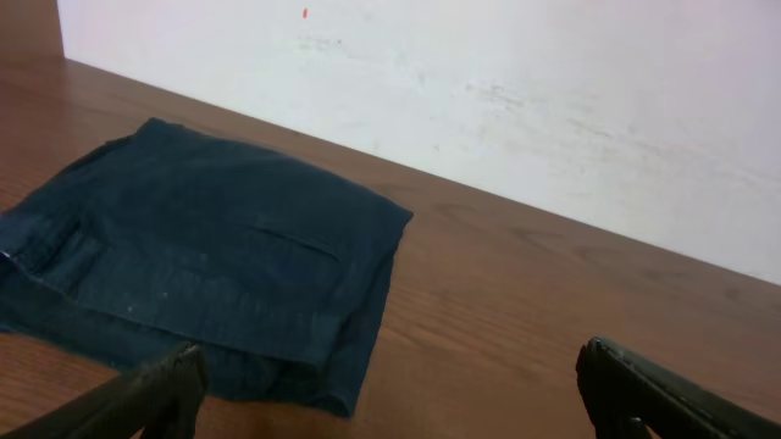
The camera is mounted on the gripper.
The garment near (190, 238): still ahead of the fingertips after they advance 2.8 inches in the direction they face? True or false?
True.
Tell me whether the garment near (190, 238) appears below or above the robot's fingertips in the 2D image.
Above.
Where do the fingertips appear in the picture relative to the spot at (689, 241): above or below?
Below.
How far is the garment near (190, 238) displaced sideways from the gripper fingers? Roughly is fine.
Left 6 inches.
